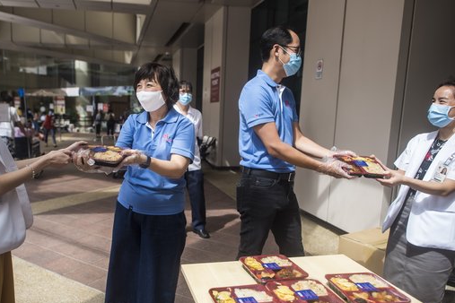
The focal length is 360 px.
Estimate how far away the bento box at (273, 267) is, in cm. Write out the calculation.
Opposite edges: (239, 260), (307, 276)
True span ≈ 31.3 cm
Apparent span = √((307 - 239)² + (276 - 260)²) = 70 px
Depth = focal length · true span / apparent span = 360 · 31.3 / 70 = 161.0 cm
